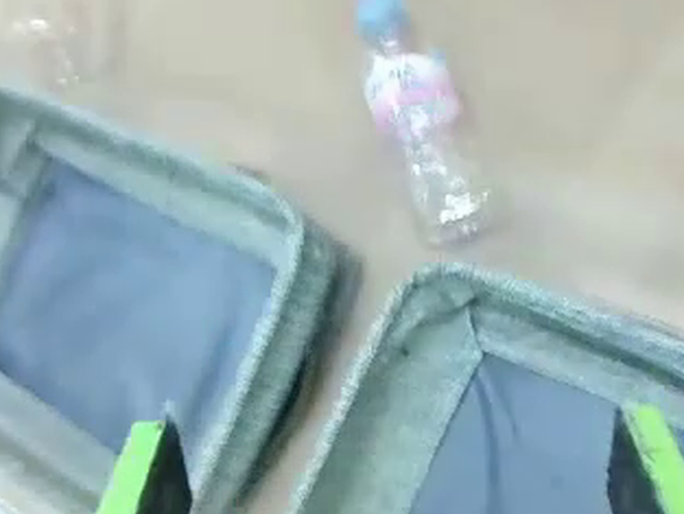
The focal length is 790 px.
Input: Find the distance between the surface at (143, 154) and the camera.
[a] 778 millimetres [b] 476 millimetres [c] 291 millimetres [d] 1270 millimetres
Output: [b] 476 millimetres
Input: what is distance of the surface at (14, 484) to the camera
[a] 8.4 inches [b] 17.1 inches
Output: [b] 17.1 inches
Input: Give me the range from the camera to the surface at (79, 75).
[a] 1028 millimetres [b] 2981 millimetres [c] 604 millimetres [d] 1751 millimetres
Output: [c] 604 millimetres
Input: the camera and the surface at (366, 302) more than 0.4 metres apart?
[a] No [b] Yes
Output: [b] Yes
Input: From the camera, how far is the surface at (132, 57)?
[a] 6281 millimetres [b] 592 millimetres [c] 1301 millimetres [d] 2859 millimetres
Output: [b] 592 millimetres
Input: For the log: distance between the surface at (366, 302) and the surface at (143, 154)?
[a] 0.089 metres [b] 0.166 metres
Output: [b] 0.166 metres
